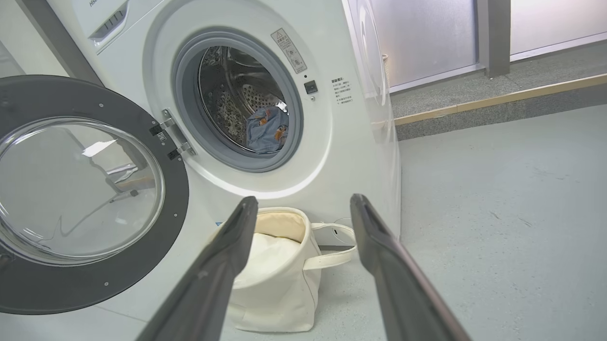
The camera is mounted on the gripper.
camera depth of the point at (442, 124) (inches):
40.9
the point at (521, 312) distance from viewpoint (inches):
16.6
extra depth of the point at (466, 56) over the point at (216, 102) (inches):
17.0
deeper object, the point at (538, 296) vs the point at (440, 28):
point at (440, 28)
